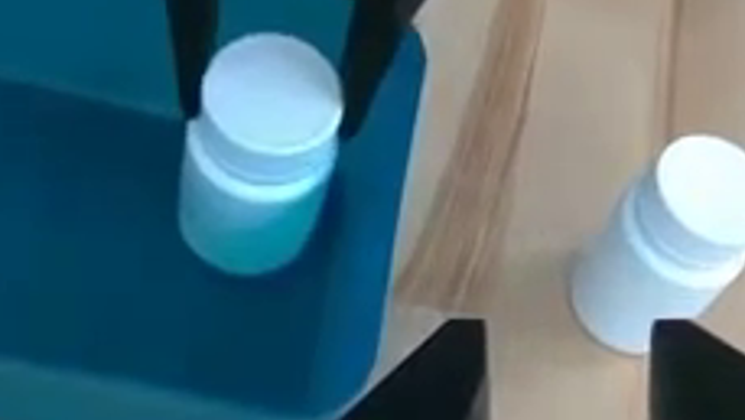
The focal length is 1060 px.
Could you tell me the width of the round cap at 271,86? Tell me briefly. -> 3.4 cm wide.
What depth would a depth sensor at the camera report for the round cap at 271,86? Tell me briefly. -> Looks like 26.9 cm.
